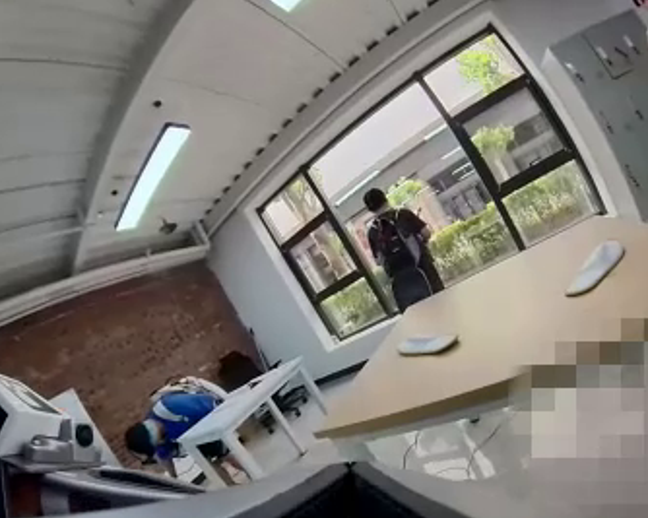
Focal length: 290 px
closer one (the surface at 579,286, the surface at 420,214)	the surface at 579,286
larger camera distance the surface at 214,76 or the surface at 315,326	the surface at 315,326
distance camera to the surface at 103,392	2.4 meters
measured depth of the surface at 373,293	3.4 meters
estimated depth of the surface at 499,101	2.4 meters
